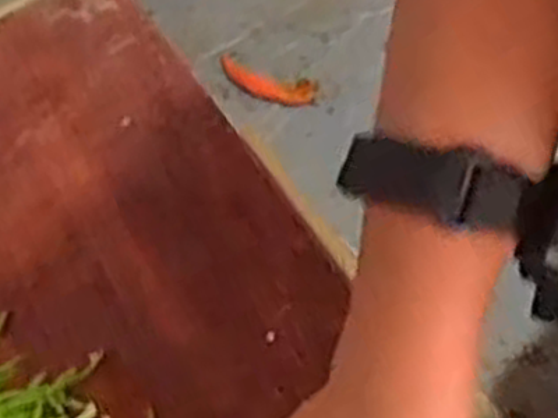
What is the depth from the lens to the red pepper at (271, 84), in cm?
144.9
